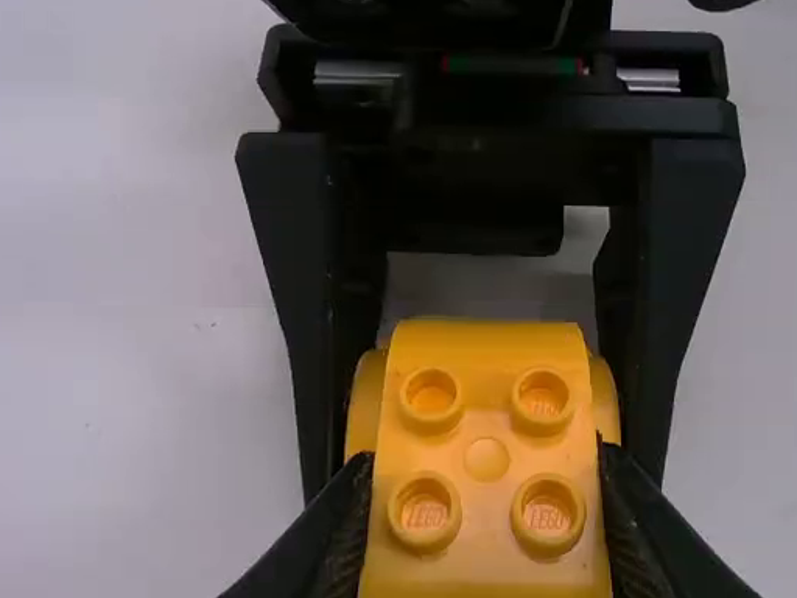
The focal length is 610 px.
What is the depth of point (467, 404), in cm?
9.0
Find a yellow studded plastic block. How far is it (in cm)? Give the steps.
Position in the image: (488, 513)
Edges: (374, 474), (596, 474)
Span in the image = 596 - 374 = 222 px
Real span ~ 3.1 cm
Depth = focal length * real span / span in the image = 610 * 3.1 / 222 = 8.5 cm
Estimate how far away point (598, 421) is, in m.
0.103
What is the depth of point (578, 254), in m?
0.190
